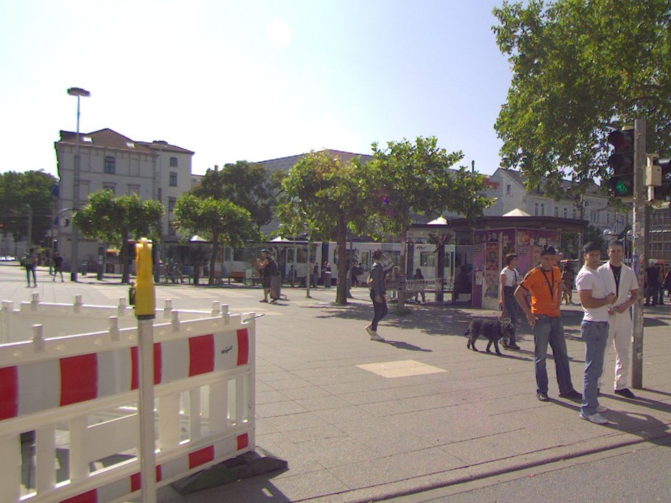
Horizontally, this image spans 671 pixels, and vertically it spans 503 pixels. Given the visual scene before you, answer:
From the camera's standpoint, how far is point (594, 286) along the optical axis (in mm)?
5334

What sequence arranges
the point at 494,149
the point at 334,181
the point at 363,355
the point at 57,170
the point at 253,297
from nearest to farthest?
the point at 363,355 < the point at 334,181 < the point at 253,297 < the point at 494,149 < the point at 57,170

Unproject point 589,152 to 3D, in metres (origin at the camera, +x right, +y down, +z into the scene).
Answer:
(12.38, -4.66, 26.09)

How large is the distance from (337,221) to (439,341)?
990 centimetres

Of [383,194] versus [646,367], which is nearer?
[646,367]

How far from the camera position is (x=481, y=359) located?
27.8ft

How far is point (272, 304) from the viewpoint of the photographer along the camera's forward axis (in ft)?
58.9

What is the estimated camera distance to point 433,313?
15.1m

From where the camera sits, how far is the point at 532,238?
1693 cm

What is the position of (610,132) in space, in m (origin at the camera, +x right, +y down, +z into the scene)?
(3.43, -1.44, 6.69)

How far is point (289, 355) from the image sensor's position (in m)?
8.72

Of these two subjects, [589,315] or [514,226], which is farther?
[514,226]

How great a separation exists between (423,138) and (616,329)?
33.7 feet

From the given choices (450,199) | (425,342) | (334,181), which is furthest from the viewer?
(334,181)

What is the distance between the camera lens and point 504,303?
9.66 meters

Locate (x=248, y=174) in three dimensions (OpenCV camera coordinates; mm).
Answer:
(-9615, -8404, 66474)

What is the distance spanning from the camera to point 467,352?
8.96m

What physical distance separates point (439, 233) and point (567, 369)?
46.1ft

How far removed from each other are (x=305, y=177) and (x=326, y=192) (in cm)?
210

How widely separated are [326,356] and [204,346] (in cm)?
477

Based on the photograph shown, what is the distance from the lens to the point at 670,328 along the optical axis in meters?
12.3

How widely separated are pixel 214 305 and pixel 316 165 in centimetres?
511

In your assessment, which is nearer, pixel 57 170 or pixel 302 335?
pixel 302 335
